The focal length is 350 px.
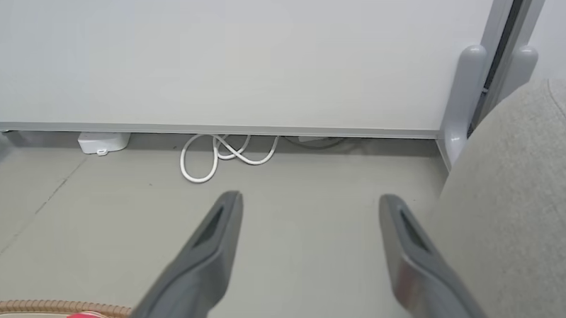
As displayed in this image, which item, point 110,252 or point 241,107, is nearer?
point 110,252

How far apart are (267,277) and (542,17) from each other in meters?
0.574

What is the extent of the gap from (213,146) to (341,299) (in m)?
0.433

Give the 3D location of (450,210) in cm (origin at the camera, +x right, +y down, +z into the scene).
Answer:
(17.1, 5.2, 33.7)

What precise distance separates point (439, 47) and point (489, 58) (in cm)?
8.8

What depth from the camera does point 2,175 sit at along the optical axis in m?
0.748

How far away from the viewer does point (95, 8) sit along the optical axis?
22.74 inches

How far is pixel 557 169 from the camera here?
0.662 feet

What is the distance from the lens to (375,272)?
51.3cm

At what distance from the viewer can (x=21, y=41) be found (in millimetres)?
633

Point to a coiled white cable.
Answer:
(224, 151)

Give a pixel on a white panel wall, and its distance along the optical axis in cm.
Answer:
(217,25), 56.9 cm

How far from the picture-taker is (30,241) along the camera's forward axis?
1.991 ft

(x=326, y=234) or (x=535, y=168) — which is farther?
(x=326, y=234)

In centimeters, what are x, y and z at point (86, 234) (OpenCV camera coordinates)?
(-33.9, 13.0, 61.2)

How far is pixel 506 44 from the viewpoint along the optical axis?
1.742 feet

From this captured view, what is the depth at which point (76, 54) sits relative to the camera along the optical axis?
63.5cm

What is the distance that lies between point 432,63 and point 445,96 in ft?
0.234

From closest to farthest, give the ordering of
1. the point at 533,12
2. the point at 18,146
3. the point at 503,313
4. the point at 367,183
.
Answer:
the point at 503,313 → the point at 533,12 → the point at 367,183 → the point at 18,146
